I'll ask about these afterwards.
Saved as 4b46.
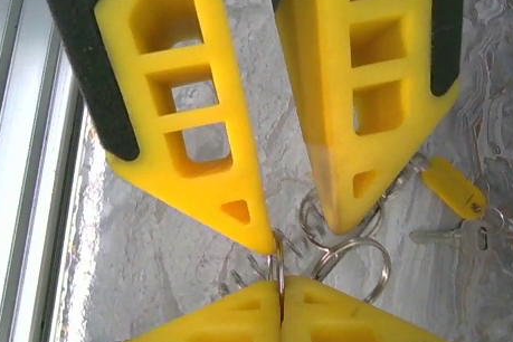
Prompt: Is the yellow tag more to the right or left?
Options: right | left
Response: right

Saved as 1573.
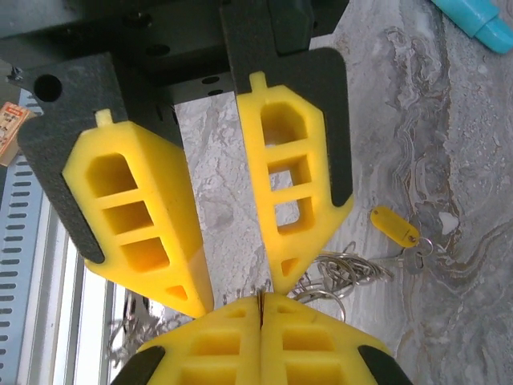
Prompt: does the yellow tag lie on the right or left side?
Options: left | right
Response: right

